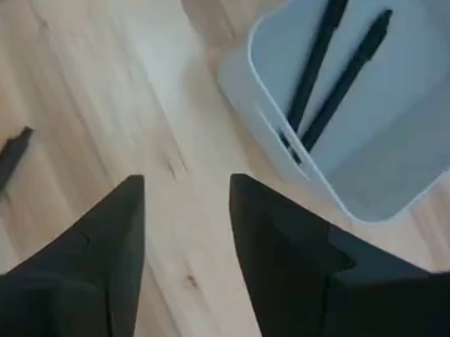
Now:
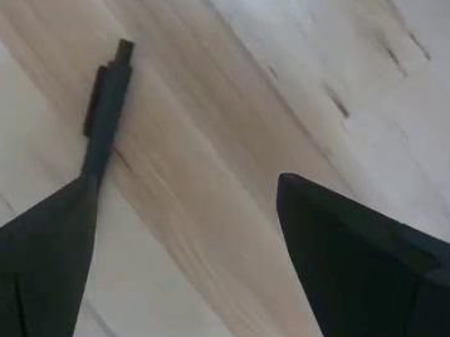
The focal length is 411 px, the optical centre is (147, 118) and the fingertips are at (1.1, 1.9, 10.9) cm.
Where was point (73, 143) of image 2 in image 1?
out of view
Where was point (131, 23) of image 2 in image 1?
[34, 117]
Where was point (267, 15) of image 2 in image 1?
[111, 132]
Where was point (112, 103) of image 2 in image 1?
[10, 162]
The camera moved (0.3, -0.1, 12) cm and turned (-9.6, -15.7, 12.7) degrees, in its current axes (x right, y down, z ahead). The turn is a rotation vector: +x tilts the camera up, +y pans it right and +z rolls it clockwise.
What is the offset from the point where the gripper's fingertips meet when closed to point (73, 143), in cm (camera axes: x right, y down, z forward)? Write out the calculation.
In image 1: out of view, so can't triangulate
Depth ≈ 17.1 cm
Right of the camera = (x - centre x) * depth / focal length = (73 - 147) * 17.1 / 411 = -3.1 cm
Down from the camera = (y - centre y) * depth / focal length = (143 - 118) * 17.1 / 411 = 1.0 cm
From the fingertips = (right, down, depth) - fingertips = (-3.1, 1.0, 17.1) - (1.1, 1.9, 10.9) = (-4.2, -0.9, 6.2) cm
Between the fingers? no
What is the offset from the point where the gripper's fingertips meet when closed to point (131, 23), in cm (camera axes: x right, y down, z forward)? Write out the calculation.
In image 1: (34, 117)
Lens distortion: small
With the camera's turn undone = (34, 117) rotated by (9.6, 15.7, -12.7) degrees = (143, 61)
Parallax in y = 61 - 23 = 38 px
Pixels from centre = 61 - 118 = -57 px
Depth = (focal length * move down - pixels from centre * move ahead) / parallax = (411 * (-0.1) - (-57) * 12) / 38 = (-41.1 - (-684)) / 38 = 642.9 / 38 = 16.9 cm
Right of the camera = (x - centre x) * depth / focal length = (131 - 147) * 16.9 / 411 = -0.7 cm
Down from the camera = (y - centre y) * depth / focal length = (23 - 118) * 16.9 / 411 = -3.9 cm
From the fingertips = (right, down, depth) - fingertips = (-0.7, -3.9, 16.9) - (1.1, 1.9, 10.9) = (-1.8, -5.8, 6.0) cm
Between the fingers? no
